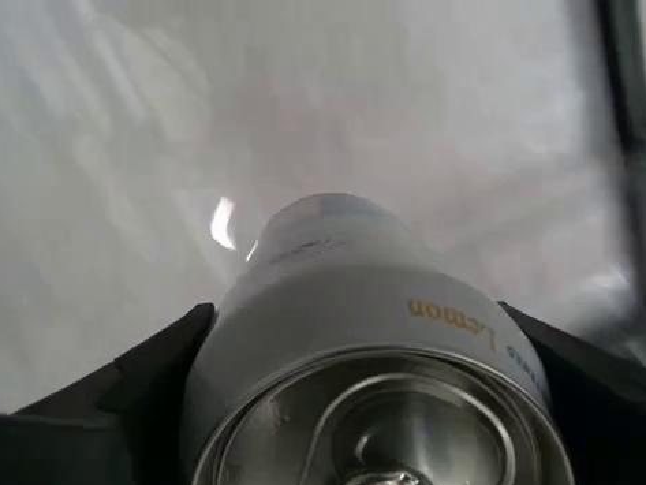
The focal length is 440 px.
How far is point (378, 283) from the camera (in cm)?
7.8
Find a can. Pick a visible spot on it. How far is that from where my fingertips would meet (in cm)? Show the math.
Where the fingertips would meet: pixel (353, 321), depth ≈ 10.9 cm
Can: pixel (366, 381), depth ≈ 7.1 cm
Forward = object depth − fingertip depth = 7.1 − 10.9 = -3.8 cm
Right of the fingertips ≈ -0.2 cm
Down from the fingertips ≈ 0.3 cm
Distance = √(forward² + right² + down²) = √((-3.8)² + (-0.2)² + 0.3²) = 3.8 cm
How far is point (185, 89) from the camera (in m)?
0.28
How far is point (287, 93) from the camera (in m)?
0.29
